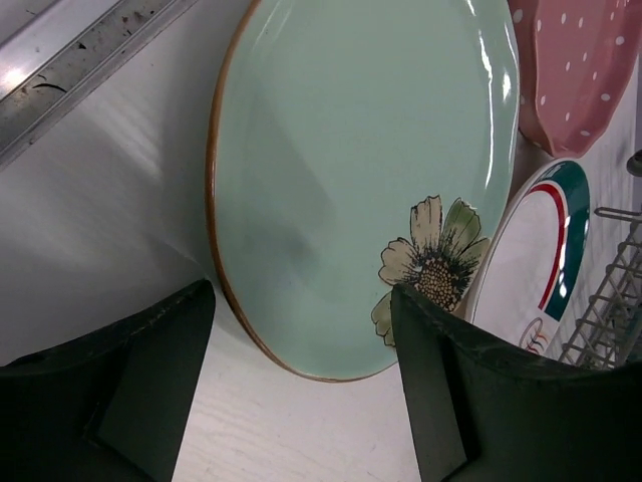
Which side of the metal rail at pixel (x=70, y=70) do I nudge, left or right, so it ends up farther from the middle of the image? Answer: right
Is the pink plate at pixel (x=577, y=70) neither left of the centre nor in the exact middle of the photo? Answer: yes
